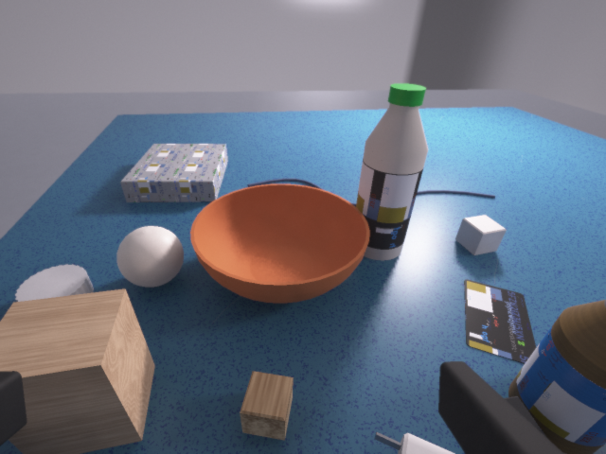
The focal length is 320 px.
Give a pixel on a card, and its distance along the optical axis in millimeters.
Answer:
[497,322], 286 millimeters

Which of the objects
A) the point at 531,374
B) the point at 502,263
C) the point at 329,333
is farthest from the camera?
the point at 502,263

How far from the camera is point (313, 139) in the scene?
672mm

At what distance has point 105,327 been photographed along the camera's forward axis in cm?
17.2

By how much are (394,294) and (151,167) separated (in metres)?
0.366

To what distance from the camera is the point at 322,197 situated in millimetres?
365

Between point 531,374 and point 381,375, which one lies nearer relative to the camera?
point 531,374

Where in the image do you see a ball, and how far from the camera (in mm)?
(150, 256), 276 mm

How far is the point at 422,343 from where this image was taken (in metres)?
0.265

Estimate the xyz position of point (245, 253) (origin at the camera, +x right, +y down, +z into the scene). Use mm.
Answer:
(-61, 29, 345)

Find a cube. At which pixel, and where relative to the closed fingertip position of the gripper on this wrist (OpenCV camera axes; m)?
[267, 405], offset (-0.003, 0.064, 0.111)

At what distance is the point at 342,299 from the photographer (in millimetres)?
303

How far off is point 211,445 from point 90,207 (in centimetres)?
35.3

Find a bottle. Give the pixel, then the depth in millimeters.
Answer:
[569,380], 181 millimeters

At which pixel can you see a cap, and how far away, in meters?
[55, 284], 0.280 meters

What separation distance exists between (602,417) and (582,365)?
33 millimetres

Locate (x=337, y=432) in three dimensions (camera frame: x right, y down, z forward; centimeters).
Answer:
(2.2, 13.3, 20.7)

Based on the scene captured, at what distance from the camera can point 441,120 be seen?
2.705 ft

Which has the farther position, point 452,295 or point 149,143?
point 149,143

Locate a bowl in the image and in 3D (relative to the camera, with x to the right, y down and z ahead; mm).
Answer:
(279, 241), at (-26, 17, 366)

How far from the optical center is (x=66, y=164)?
227.7 centimetres

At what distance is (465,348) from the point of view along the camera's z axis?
26.3 cm

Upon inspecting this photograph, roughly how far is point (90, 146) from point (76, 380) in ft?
1.881
